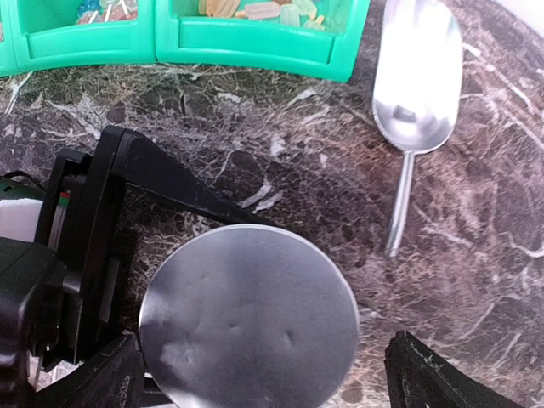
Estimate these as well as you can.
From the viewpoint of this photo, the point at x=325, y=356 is 3.7 inches away.
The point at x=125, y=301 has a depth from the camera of 6.3 inches.
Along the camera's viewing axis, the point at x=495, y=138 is 7.7 inches out.
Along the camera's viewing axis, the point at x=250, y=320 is 3.8 inches out.
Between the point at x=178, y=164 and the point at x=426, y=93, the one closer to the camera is the point at x=178, y=164.
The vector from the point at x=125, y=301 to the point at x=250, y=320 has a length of 4.2 inches.
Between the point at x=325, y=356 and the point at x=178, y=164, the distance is 3.6 inches.
